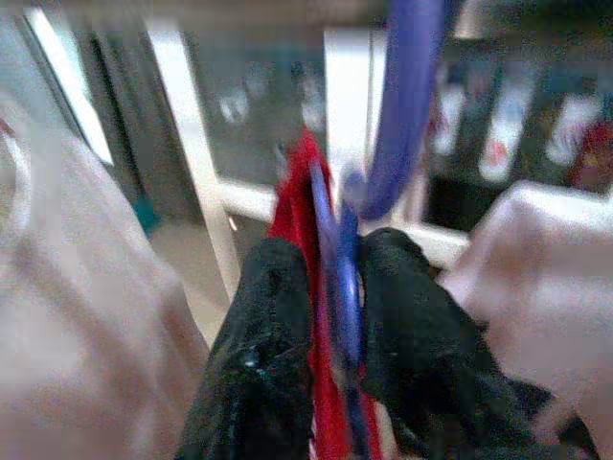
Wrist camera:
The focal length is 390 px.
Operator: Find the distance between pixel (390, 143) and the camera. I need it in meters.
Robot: It's roughly 0.064 m from the lens.
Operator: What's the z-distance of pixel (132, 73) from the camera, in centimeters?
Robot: 102.8 cm or so.
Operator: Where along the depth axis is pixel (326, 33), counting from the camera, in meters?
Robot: The camera is 0.501 m from pixel (326, 33).
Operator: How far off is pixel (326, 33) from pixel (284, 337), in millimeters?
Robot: Around 511 mm.
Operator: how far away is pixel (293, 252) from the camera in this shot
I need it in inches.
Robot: Pixel (293, 252) sits about 3.3 in away.
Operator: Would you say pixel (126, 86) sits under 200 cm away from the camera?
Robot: yes
